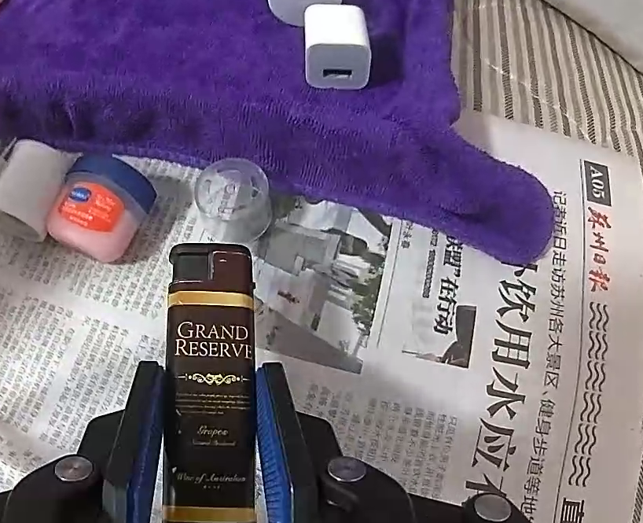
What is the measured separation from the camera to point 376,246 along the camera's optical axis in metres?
0.178

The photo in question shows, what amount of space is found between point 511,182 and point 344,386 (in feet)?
0.288

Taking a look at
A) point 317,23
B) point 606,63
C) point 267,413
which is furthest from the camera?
point 606,63

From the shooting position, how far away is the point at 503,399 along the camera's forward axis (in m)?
0.154

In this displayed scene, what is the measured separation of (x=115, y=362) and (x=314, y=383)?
0.223 feet

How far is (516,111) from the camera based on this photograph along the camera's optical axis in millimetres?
211

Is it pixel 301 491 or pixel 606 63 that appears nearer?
pixel 301 491

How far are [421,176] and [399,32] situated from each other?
0.105 m

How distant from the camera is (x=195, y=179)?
0.186 meters

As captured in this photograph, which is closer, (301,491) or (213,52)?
(301,491)

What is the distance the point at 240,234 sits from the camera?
172 millimetres

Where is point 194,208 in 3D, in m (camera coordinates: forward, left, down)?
(0.180, 0.048, -0.020)

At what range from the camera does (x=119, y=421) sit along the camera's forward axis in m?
0.088

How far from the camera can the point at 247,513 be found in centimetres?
10.3

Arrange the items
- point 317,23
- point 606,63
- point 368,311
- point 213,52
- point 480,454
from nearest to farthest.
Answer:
1. point 480,454
2. point 368,311
3. point 317,23
4. point 213,52
5. point 606,63

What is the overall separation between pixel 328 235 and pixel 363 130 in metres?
0.043

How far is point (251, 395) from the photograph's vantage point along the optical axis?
11.5 centimetres

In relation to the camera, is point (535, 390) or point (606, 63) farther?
point (606, 63)

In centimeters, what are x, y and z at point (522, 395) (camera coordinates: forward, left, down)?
(15.5, -7.2, 4.5)

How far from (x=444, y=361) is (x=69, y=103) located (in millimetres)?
169

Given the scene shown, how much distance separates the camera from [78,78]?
0.524 feet

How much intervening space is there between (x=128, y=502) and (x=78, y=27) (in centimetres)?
25.2

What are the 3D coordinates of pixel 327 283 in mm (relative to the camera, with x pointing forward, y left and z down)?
(171, -2, 8)
